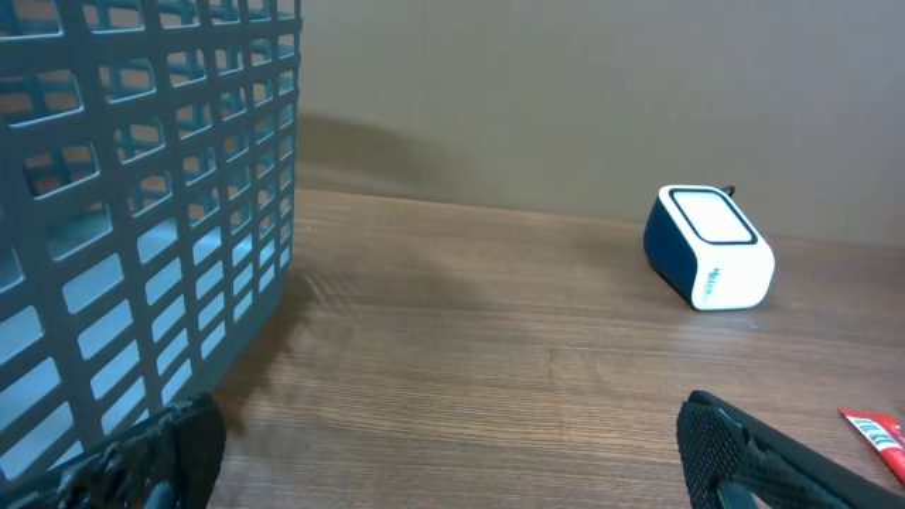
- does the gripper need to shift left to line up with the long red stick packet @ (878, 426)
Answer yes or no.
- no
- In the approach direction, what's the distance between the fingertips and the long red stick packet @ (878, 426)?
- 17.9 cm
